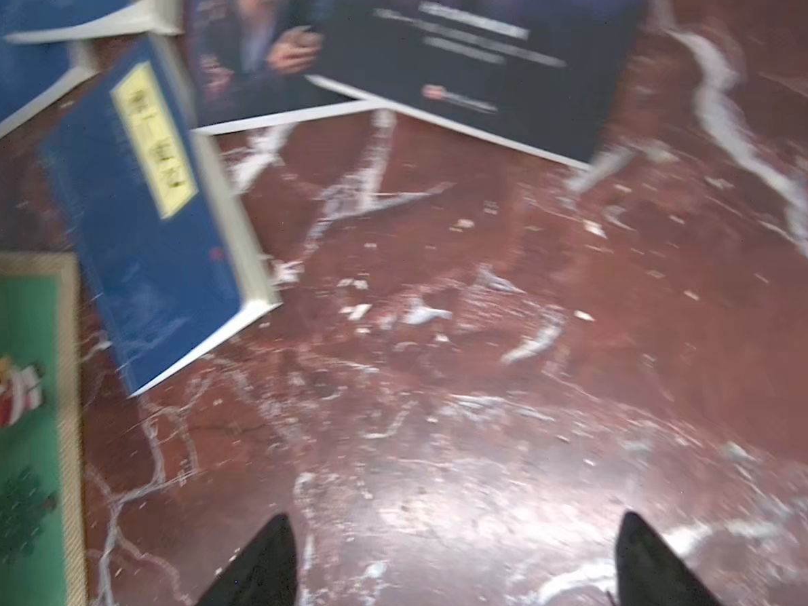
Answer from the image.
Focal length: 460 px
How far are you from the navy book at (161, 237)? Measure from the fingertips. 0.278 meters
